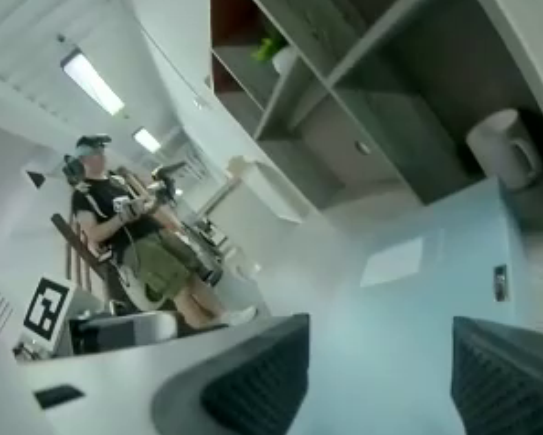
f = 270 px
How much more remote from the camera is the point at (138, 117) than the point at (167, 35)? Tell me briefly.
The gap is 260.0 cm.
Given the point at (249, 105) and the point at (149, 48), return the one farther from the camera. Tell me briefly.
Farther: the point at (149, 48)
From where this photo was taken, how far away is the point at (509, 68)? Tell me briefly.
That's 21.5 cm.
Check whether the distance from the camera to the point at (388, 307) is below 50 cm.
Yes.
